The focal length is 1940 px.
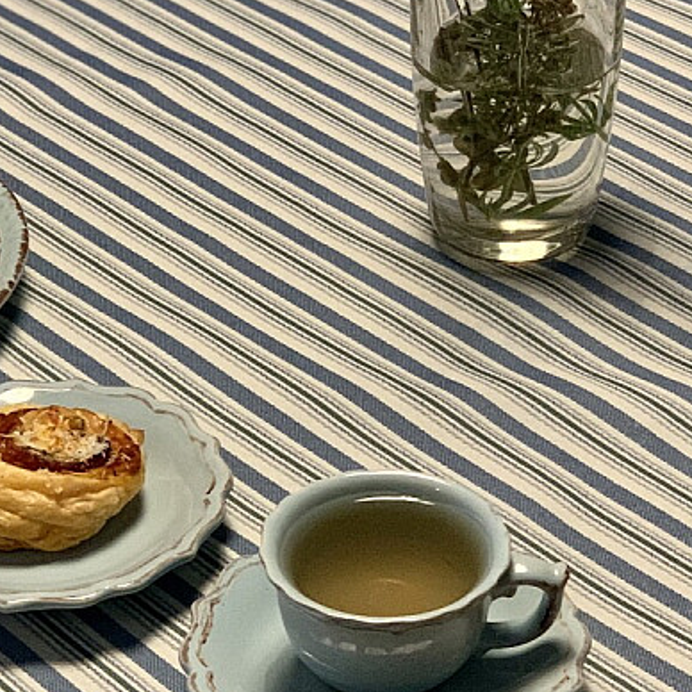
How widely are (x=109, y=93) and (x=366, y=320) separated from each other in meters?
0.32

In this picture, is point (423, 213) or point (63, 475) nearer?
point (63, 475)

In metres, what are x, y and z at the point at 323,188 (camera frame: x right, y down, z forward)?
(-0.01, -0.10, 1.20)

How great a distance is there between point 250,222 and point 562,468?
29 centimetres

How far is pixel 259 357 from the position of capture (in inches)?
41.1

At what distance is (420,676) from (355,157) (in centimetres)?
51

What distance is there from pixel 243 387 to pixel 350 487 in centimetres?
22

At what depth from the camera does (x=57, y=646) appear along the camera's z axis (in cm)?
85

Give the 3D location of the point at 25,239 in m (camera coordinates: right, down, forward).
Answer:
(-0.18, -0.06, 1.08)

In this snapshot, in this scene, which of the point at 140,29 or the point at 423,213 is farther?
the point at 140,29

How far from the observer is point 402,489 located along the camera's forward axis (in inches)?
32.2

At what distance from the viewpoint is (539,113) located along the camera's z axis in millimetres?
1050

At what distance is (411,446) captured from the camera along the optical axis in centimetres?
98

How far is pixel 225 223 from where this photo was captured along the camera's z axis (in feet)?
3.82

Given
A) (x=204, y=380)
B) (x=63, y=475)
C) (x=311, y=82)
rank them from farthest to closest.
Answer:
(x=311, y=82), (x=204, y=380), (x=63, y=475)

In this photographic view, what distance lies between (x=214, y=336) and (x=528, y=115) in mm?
209

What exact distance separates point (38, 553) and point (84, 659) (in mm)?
56

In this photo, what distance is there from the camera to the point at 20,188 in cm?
120

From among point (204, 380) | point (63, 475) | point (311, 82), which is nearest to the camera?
point (63, 475)

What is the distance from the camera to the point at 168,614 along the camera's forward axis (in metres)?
0.87

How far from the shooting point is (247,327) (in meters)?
1.07

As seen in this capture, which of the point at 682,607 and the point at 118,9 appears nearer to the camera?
the point at 682,607

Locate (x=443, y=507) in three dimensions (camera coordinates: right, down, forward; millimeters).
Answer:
(40, 67, 810)
